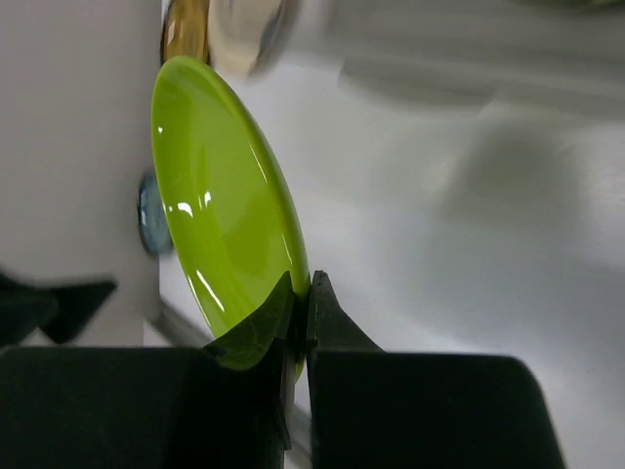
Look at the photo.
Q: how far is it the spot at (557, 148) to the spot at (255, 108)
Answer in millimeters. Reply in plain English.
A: Best guess: 318 mm.
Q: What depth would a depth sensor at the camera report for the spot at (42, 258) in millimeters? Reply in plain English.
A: 614 mm from the camera.
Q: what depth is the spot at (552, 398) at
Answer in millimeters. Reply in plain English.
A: I'd estimate 230 mm.
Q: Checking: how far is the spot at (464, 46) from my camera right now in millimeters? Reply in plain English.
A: Approximately 256 mm.
